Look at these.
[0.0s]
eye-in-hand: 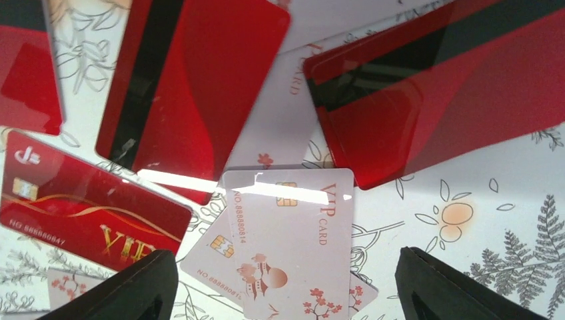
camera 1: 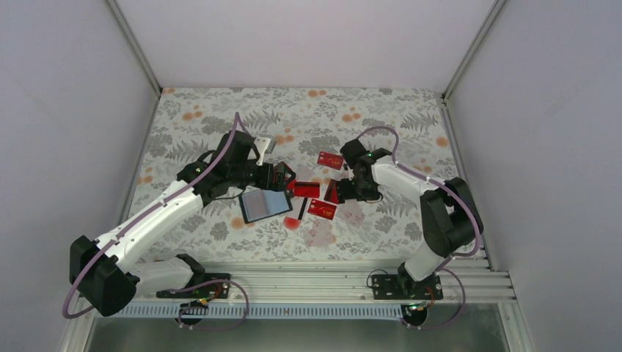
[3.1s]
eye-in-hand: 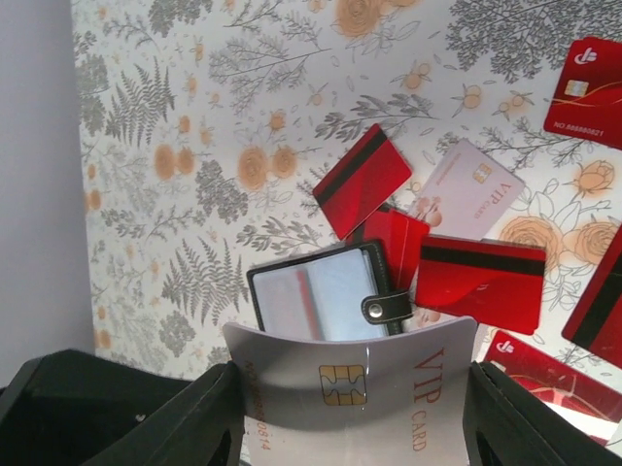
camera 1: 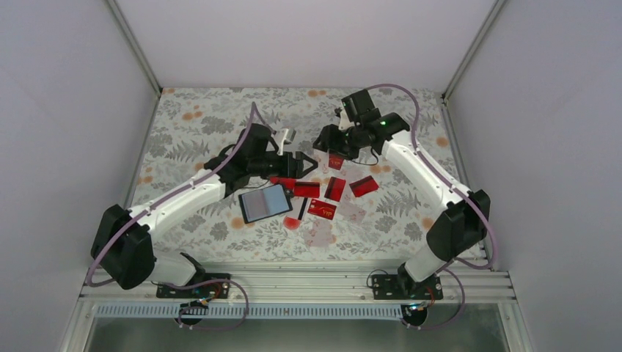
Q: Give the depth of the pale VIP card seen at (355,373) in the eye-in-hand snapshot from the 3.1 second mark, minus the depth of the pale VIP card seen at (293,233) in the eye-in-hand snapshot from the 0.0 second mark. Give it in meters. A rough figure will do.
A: -0.05 meters
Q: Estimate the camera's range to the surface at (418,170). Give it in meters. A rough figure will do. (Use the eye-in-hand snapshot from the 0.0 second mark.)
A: roughly 0.12 meters
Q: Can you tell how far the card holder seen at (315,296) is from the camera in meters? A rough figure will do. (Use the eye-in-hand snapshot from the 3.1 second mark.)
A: roughly 0.36 meters
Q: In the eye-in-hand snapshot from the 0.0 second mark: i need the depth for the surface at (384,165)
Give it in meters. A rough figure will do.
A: roughly 0.12 meters
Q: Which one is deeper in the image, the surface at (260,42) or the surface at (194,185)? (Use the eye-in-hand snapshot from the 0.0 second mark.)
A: the surface at (194,185)
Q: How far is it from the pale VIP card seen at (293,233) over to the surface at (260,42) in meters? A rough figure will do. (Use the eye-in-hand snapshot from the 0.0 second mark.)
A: roughly 0.08 meters
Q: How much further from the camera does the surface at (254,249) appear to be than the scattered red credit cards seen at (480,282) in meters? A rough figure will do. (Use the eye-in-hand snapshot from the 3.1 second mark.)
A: roughly 0.14 meters
